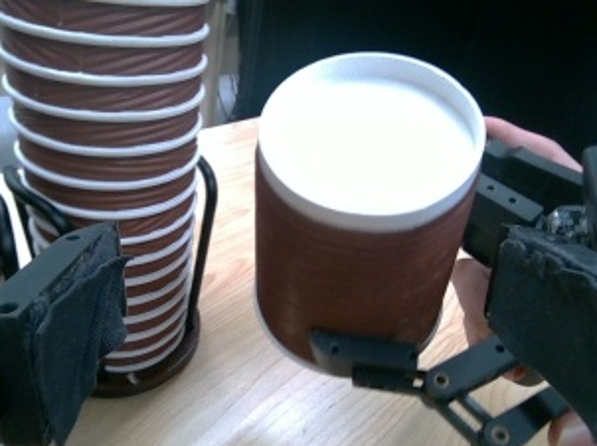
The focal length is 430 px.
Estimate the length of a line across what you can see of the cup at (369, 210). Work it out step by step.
Real span: about 9.5 cm
Edges: (369, 54), (369, 334)
Span in pixels = 334 - 54 = 280 px
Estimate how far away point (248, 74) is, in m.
1.612
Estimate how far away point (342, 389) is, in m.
0.287
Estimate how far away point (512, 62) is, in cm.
91.7
